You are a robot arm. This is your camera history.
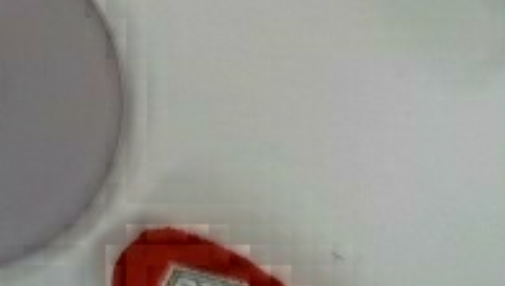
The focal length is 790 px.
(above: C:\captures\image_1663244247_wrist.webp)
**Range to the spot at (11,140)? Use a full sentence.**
The camera is separated from the spot at (11,140) by 54.2 cm.

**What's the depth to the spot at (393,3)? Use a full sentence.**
Relative to the camera, the spot at (393,3) sits at a depth of 60.2 cm.

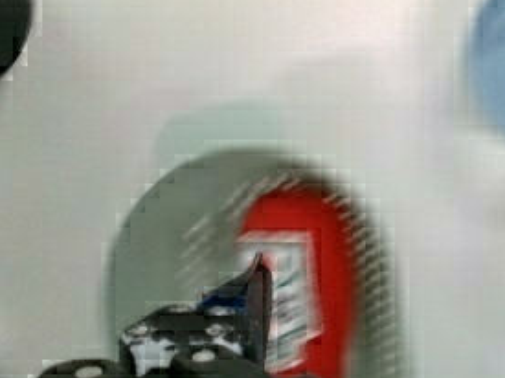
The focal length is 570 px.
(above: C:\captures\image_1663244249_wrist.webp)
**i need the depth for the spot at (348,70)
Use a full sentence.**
From the look of it, the spot at (348,70) is 35.8 cm from the camera.

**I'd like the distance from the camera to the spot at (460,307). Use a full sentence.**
In camera coordinates, the spot at (460,307) has a depth of 36.7 cm.

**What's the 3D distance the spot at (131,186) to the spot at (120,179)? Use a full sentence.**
The straight-line distance between the spot at (131,186) and the spot at (120,179) is 0.9 cm.

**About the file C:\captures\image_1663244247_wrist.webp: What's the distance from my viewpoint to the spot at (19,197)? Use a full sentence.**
In camera coordinates, the spot at (19,197) has a depth of 53.9 cm.

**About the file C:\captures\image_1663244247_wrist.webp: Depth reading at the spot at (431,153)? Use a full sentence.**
Seen from the camera, the spot at (431,153) lies at a depth of 59.4 cm.

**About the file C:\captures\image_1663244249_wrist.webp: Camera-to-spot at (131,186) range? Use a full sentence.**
The spot at (131,186) has a depth from the camera of 36.9 cm.

